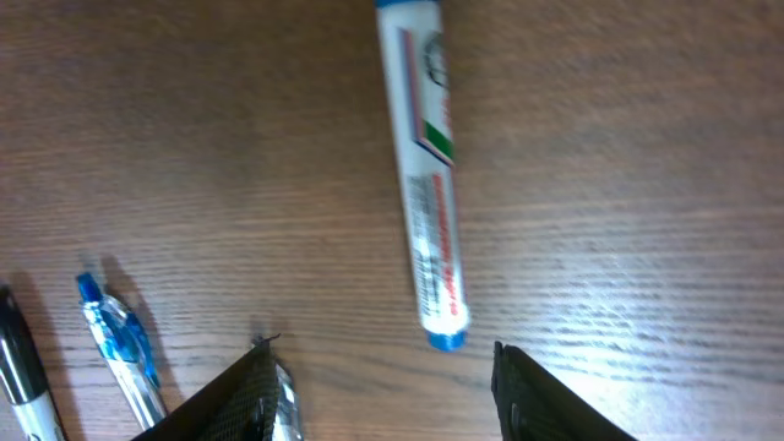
Operator: how much distance between gripper fingers and the white marker seen at (409, 17)
A) 4 cm
B) 8 cm
Robot: B)
Operator: how far forward along the gripper's axis is the black cap relative to the finger tips
A) 3 cm
B) 5 cm
Robot: B)
Operator: Relative to my fingertips, how far to the side is the black cap?
A) 16 cm left
B) 16 cm right
Robot: A)
